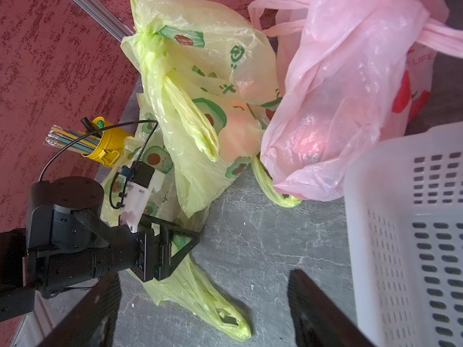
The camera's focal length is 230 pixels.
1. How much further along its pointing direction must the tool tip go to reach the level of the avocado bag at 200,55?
20.4 cm
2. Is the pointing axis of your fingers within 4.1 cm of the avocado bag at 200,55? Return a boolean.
False
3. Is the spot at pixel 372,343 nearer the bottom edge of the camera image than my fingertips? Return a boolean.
True
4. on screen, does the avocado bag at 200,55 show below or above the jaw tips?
Above
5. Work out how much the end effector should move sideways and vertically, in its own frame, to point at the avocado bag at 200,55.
Left by 0.2 cm; up by 6.5 cm
